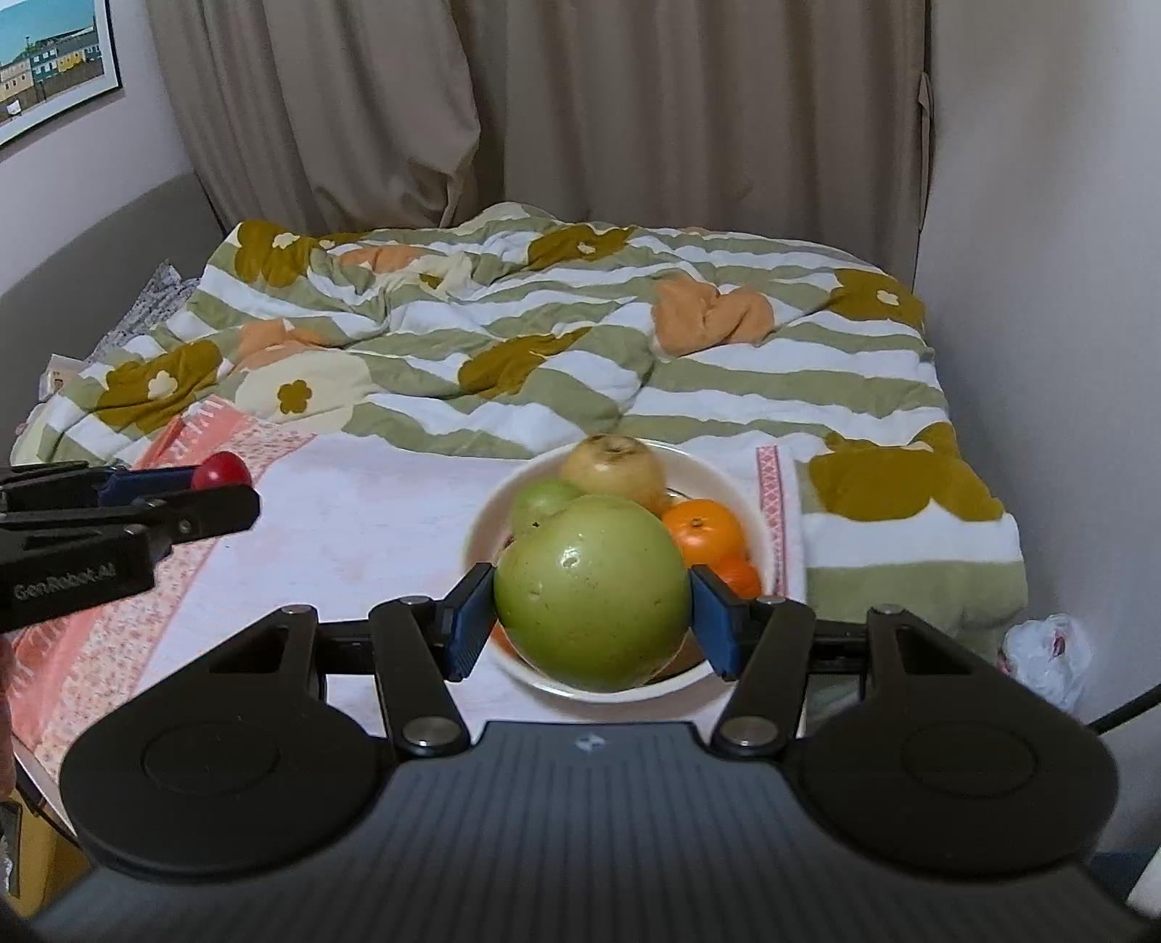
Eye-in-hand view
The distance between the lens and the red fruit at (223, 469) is 17.9 centimetres.
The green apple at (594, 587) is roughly 4.6 centimetres across.
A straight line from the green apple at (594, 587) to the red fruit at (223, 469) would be 15.8 centimetres long.
